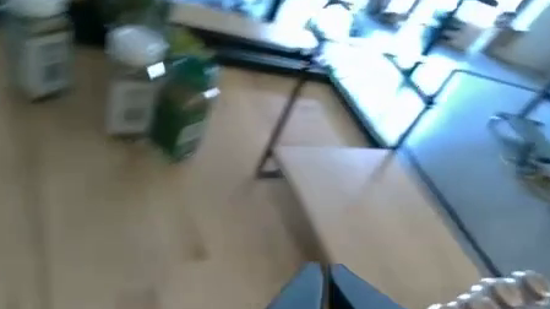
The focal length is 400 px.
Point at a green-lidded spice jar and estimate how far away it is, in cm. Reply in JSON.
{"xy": [189, 93], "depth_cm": 37.8}
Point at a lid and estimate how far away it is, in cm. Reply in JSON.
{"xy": [137, 45], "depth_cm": 36.3}
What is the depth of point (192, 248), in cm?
37.5
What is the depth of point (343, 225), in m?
0.414
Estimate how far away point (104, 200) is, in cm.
36.9
